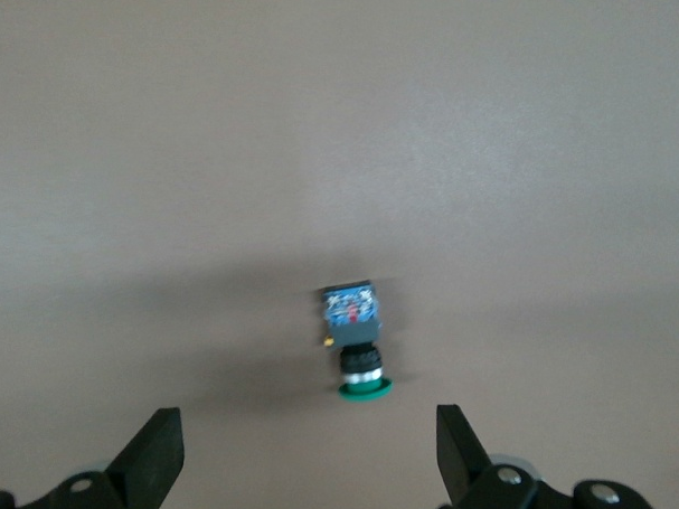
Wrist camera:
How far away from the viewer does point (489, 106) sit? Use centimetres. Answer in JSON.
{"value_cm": 29.9}
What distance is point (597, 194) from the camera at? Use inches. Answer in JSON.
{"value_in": 11.8}
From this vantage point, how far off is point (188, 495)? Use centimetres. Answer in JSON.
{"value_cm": 33.2}
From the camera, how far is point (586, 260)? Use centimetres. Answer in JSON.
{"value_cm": 30.5}
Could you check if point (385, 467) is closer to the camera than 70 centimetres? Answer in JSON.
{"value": true}
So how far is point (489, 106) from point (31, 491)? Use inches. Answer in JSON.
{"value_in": 17.8}
